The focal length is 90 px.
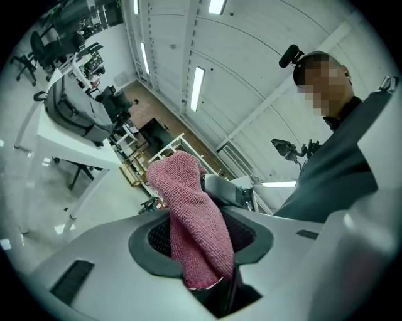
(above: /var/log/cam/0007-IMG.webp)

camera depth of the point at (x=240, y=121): 2.2 m
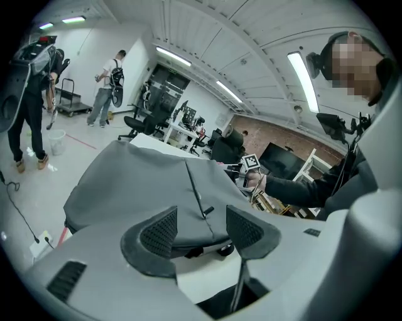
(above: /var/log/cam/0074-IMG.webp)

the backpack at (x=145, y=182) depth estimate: 0.2 m
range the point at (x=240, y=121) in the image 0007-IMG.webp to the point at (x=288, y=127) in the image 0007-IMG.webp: 1.1 m
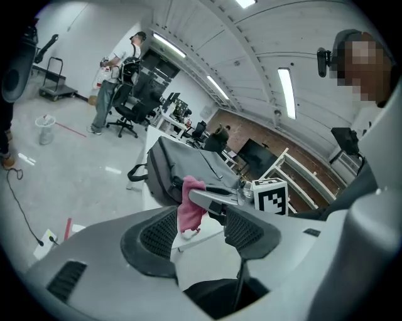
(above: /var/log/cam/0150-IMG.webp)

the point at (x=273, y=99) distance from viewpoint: 2.0 m
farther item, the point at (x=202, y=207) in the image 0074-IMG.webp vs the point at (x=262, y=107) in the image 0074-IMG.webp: the point at (x=262, y=107) in the image 0074-IMG.webp
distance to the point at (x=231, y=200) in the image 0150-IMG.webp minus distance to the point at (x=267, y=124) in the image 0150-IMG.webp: -2.9 m
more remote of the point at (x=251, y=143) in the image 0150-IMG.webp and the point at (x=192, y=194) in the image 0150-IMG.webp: the point at (x=251, y=143) in the image 0150-IMG.webp
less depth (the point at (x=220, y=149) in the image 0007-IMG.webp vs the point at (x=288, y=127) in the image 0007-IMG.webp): the point at (x=288, y=127) in the image 0007-IMG.webp
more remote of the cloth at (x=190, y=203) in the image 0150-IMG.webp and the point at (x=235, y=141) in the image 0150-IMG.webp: the point at (x=235, y=141) in the image 0150-IMG.webp
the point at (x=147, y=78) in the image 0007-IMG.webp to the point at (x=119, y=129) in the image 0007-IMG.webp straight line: 3.1 m
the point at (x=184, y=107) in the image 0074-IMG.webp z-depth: 1.7 m
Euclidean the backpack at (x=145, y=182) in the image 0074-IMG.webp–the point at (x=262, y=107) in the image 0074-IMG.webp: 4.5 m
